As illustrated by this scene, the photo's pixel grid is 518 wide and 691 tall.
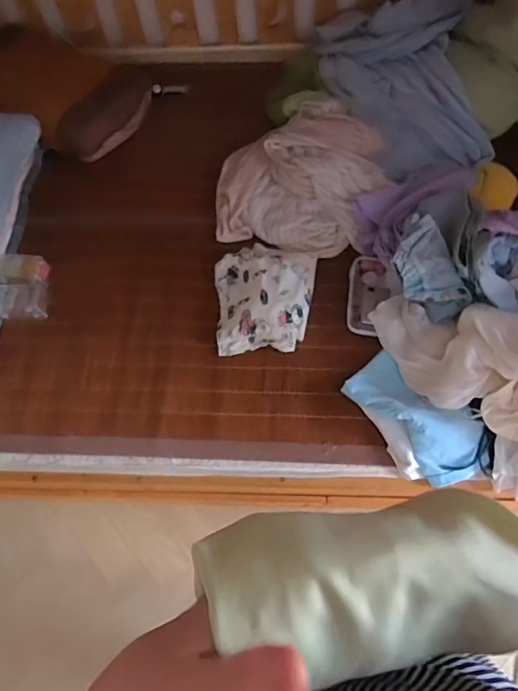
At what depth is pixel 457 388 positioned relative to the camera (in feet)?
3.200

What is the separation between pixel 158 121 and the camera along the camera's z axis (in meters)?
1.511

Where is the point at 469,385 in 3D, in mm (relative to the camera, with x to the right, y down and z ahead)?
(448, 86, 962)

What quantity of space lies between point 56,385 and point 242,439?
1.627ft

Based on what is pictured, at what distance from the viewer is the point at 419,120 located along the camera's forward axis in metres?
1.364

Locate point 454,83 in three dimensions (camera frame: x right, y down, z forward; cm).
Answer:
(54.5, -73.0, 126.1)

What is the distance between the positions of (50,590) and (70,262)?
1.009 m

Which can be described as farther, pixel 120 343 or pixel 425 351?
pixel 120 343

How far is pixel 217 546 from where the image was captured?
0.762ft

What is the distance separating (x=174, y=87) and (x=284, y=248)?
75.3 cm

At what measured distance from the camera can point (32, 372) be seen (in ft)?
3.814

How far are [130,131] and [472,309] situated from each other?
1217mm

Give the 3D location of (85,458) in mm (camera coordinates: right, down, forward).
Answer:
(-416, 272, 1083)

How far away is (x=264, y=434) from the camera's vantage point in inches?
42.58

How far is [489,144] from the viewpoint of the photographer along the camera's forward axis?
1.291 m

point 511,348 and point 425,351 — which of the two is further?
point 425,351

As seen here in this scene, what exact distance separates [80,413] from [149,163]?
2.797ft

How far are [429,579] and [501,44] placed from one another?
1.504 m

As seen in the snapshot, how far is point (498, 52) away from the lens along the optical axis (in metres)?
1.250

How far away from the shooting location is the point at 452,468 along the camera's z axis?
99.0 cm

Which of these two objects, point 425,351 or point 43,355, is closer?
point 425,351

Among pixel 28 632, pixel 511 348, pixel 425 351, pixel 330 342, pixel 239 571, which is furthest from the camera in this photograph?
pixel 28 632

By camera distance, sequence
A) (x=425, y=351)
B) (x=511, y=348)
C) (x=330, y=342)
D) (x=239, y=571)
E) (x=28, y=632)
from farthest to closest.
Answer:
(x=28, y=632), (x=330, y=342), (x=425, y=351), (x=511, y=348), (x=239, y=571)
